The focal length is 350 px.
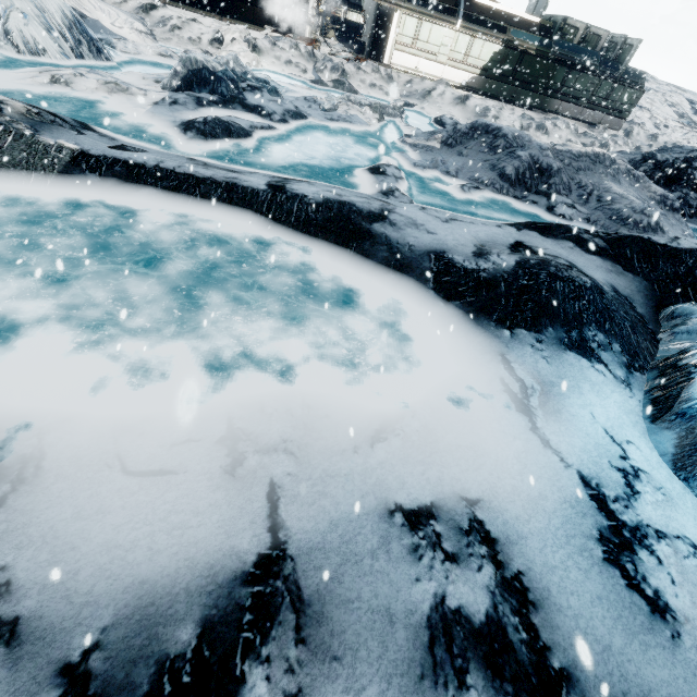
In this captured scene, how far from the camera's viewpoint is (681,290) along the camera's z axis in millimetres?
7766

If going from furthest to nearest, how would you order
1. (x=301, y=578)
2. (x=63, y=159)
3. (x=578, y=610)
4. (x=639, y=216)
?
(x=639, y=216), (x=63, y=159), (x=578, y=610), (x=301, y=578)

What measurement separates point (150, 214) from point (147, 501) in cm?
543

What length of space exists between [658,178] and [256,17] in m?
24.6

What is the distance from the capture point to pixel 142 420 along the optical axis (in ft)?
12.0

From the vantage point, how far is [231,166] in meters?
8.58

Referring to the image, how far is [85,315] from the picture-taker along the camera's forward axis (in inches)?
181

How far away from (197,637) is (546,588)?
2.89 metres

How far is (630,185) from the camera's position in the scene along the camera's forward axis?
47.4 feet

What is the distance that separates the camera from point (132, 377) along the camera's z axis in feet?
13.3

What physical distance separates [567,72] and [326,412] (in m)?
31.7

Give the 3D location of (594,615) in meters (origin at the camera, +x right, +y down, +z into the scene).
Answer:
(2.12, 2.30, 3.00)

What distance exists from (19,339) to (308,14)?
26816mm

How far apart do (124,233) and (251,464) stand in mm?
4929

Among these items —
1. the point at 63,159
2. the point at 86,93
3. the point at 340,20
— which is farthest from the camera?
the point at 340,20

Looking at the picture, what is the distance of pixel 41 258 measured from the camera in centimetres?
516

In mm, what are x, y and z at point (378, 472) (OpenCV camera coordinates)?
(317, 1307, 3686)

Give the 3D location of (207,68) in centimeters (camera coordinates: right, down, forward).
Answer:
(-469, -932, 1159)

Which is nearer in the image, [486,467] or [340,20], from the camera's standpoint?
[486,467]

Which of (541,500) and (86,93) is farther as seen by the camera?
(86,93)

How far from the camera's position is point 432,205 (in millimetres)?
10227

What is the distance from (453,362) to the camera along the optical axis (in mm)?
5359

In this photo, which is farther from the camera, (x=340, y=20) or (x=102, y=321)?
(x=340, y=20)
